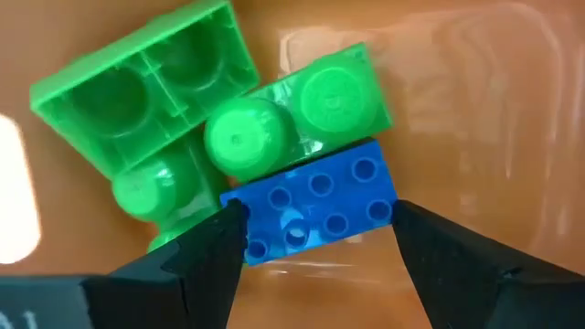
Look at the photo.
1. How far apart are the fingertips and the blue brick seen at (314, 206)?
0.5 inches
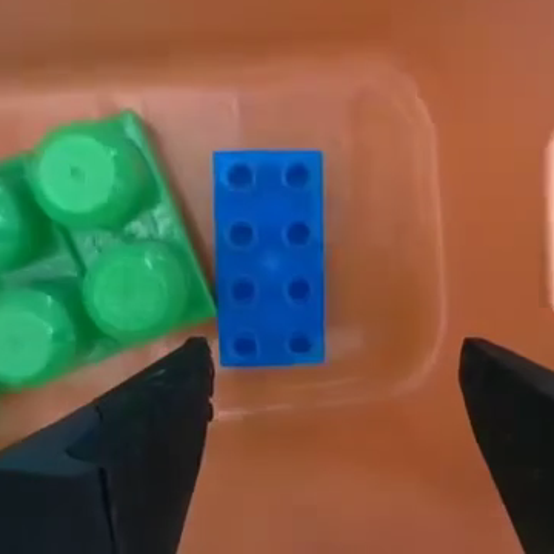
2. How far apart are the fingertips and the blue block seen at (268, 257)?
1.4 inches
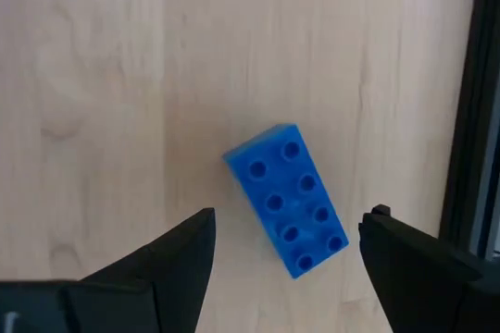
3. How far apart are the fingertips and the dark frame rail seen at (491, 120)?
4.8 inches
